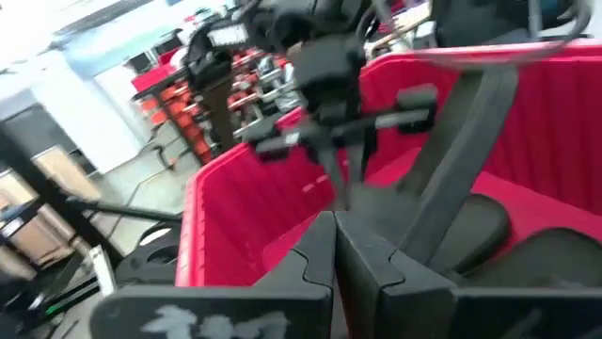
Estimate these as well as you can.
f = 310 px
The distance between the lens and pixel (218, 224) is 449 mm.
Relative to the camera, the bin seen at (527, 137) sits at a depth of 361 mm.
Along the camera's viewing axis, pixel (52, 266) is 2916 mm out.
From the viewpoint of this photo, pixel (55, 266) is 2863 mm away.
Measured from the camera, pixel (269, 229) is 594 mm away.
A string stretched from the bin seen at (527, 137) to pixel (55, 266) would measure 3737 mm.
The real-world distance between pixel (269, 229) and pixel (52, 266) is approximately 3404 mm.
